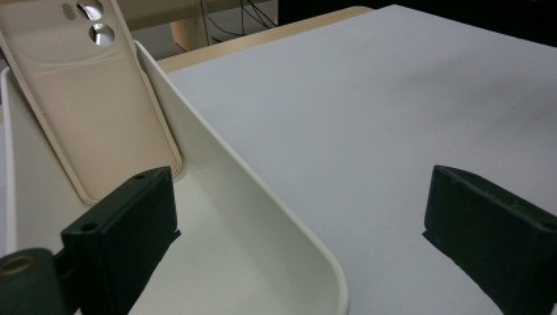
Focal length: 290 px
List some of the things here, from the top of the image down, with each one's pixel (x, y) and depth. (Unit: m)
- beige phone case: [75, 63]; 0.229 m
- white plastic bin: [241, 250]; 0.202 m

